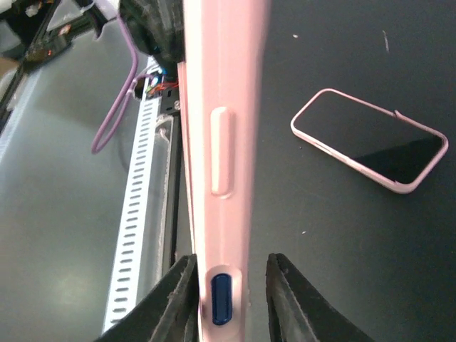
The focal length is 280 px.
**the depth at the pale pink phone case at pixel (400, 188) in inches?**
I'd estimate 10.5 inches.

**What would the pale pink phone case at pixel (400, 188) measure tip to tip in inches?**
It measures roughly 6.0 inches.

